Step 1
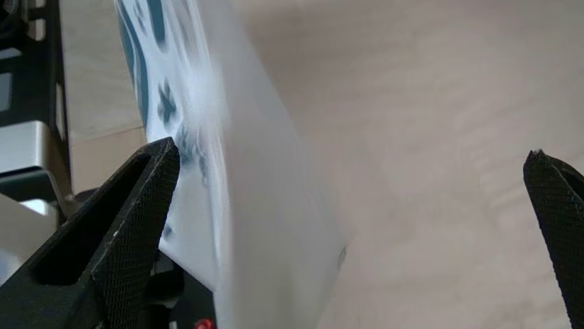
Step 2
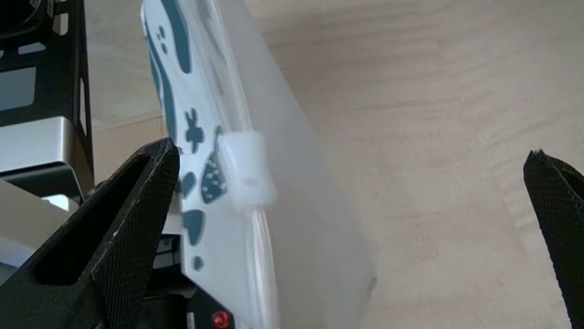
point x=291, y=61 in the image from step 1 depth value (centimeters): 27.6
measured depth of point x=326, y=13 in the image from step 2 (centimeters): 28.9
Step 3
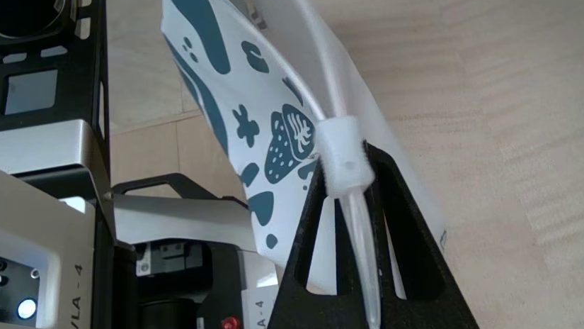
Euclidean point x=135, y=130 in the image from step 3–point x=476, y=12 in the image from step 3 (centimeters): 111.3
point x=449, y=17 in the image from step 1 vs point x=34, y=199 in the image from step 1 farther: point x=34, y=199 in the image from step 1
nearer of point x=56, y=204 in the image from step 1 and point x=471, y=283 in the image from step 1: point x=471, y=283 in the image from step 1
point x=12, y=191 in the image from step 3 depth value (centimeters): 35.1
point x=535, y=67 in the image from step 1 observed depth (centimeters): 25.6
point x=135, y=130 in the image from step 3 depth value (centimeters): 125.4
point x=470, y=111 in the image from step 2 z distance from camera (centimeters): 24.6
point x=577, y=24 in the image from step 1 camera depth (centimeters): 26.6
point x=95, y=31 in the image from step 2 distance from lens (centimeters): 140.7
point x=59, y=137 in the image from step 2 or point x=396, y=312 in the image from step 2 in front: point x=396, y=312 in the image from step 2
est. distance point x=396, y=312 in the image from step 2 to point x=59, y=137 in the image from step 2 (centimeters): 40.2
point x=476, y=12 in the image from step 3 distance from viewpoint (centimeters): 27.8
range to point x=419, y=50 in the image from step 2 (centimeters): 26.8
